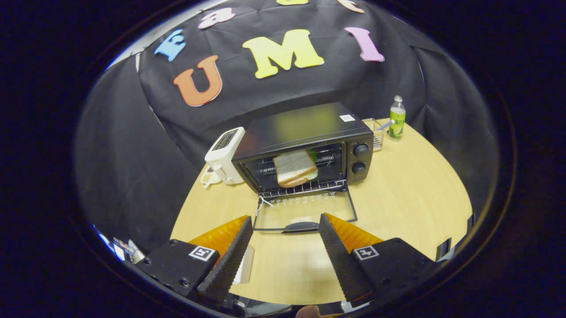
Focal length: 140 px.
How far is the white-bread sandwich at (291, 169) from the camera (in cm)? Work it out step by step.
Real span ≈ 10.4 cm
Endpoints: (276, 173), (315, 163)
Span in pixels = √((315 − 276)² + (173 − 163)²) = 40 px
Depth = focal length × real span ÷ span in pixels = 140 × 10.4 ÷ 40 = 36.4 cm
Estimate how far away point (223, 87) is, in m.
0.58
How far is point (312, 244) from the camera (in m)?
0.28
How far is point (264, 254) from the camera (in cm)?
27.8
